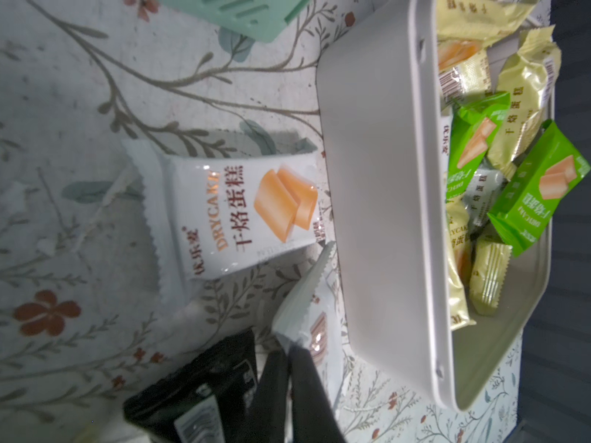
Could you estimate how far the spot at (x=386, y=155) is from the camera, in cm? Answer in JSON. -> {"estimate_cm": 10.9}
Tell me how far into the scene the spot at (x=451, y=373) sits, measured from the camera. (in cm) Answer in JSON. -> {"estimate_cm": 11.3}
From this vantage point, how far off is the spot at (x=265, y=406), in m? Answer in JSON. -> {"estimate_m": 0.066}
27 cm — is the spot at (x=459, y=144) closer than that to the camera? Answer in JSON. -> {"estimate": true}
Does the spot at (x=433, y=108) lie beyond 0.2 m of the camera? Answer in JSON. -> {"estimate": false}
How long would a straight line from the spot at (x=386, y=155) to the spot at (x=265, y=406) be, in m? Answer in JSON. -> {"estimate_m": 0.097}
